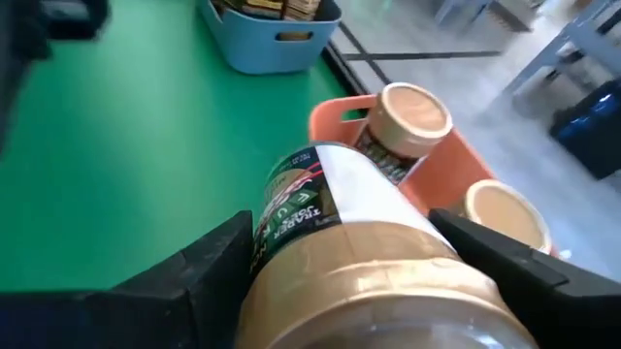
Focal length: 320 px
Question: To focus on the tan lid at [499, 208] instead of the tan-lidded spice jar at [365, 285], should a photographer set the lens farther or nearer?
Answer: farther

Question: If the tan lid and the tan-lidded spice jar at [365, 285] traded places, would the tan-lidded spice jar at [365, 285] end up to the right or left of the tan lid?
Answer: right

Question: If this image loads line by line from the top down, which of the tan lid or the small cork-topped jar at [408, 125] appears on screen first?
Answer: the small cork-topped jar

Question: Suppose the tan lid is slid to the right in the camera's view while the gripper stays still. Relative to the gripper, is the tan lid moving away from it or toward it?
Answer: away from it

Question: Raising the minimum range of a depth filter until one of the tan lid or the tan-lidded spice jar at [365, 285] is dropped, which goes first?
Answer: the tan-lidded spice jar

